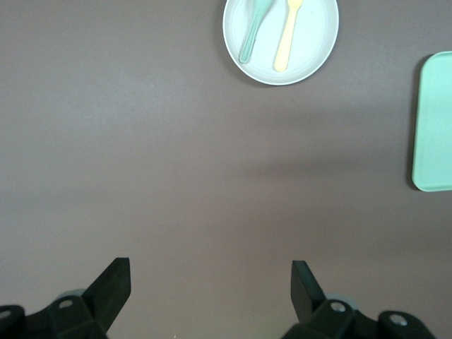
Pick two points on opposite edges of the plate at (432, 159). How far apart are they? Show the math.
Actual span: about 26.4 cm
Opposite edges: (432, 56), (432, 191)
Span in pixels = 191 - 56 = 135 px
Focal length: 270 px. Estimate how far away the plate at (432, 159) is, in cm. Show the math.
Distance from the camera = focal length * actual span / span in pixels = 270 * 26.4 / 135 = 52.8 cm
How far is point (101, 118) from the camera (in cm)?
52.4
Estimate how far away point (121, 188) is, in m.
0.56
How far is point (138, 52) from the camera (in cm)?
49.7
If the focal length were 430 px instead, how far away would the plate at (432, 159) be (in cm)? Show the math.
Distance from the camera = focal length * actual span / span in pixels = 430 * 26.4 / 135 = 84.1 cm
